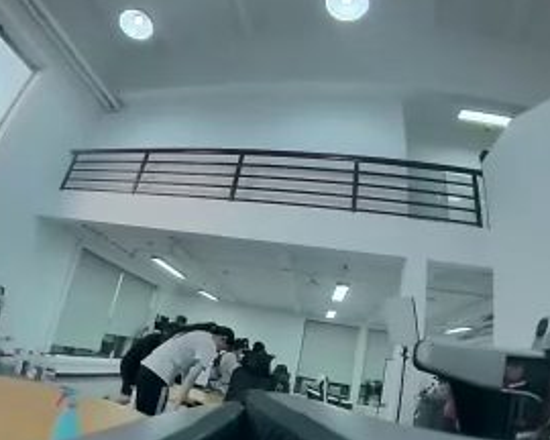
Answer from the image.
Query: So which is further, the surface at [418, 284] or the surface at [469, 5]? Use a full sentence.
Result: Depth comparison of the surface at [418, 284] and the surface at [469, 5]: the farther is the surface at [469, 5].
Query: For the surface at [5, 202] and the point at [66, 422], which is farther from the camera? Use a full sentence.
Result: Measured from the camera, the farther of the surface at [5, 202] and the point at [66, 422] is the surface at [5, 202].
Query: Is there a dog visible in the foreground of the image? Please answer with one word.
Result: No
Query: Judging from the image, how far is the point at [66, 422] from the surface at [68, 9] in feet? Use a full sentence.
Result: A straight line from the point at [66, 422] to the surface at [68, 9] would be 18.1 ft long.
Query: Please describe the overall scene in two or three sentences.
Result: The view looks up into a bright, high-ceilinged room with white walls, ceiling lights and an upper level bordered by a dark metal railing. Below it, a group of people is gathered, including a person in a white top and dark trousers who is bending forward. Dark equipment occupies the bottom edge of the view, and part of a light brown surface is visible at the lower left.
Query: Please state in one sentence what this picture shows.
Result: The picture shows a tall, white-walled indoor space with a railed upper level, beneath which several people are gathered.
